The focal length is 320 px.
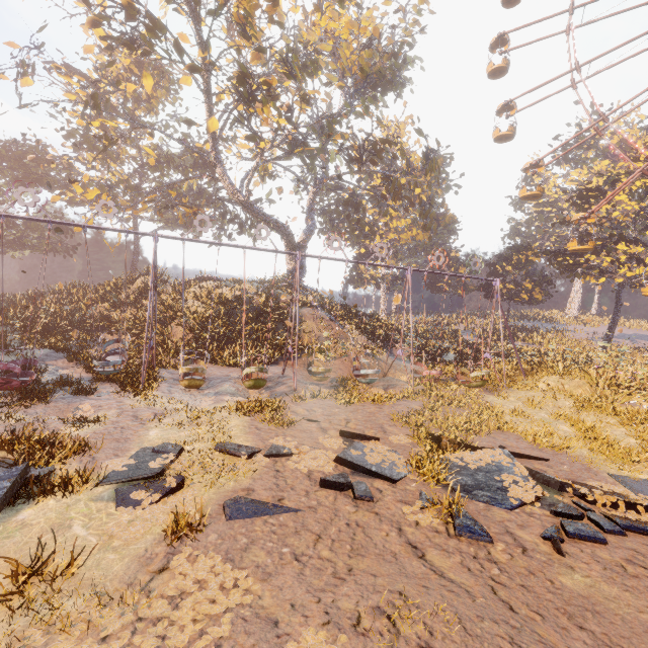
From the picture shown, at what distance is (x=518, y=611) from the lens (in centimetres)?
443

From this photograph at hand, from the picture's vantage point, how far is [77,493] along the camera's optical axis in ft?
20.3

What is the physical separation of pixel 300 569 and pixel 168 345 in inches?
630

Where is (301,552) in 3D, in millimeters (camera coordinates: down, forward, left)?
(3716, 5273, 371)

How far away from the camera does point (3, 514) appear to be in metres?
5.48

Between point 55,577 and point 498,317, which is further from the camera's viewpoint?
point 498,317

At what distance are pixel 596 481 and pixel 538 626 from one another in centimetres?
601

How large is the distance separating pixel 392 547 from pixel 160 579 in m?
3.61

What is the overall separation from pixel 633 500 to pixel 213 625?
358 inches

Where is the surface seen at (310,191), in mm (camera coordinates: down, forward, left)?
(-12903, 31641, 1335)

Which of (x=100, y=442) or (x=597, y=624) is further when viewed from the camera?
(x=100, y=442)

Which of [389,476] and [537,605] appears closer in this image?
[537,605]

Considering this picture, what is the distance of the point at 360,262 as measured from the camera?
16125 mm

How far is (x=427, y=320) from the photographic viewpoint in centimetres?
5075

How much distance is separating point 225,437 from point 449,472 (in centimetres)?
598

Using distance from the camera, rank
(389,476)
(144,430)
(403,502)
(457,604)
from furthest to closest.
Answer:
(144,430)
(389,476)
(403,502)
(457,604)

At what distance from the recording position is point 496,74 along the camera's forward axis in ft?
88.6

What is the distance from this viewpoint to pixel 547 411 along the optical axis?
14492 mm

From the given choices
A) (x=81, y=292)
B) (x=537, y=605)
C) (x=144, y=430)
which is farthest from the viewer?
(x=81, y=292)

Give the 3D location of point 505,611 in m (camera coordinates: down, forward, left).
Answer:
(3.85, 4.34, -2.44)

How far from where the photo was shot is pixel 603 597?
4.89m

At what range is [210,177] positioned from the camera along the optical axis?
957 inches

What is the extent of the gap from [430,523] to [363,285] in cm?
5065
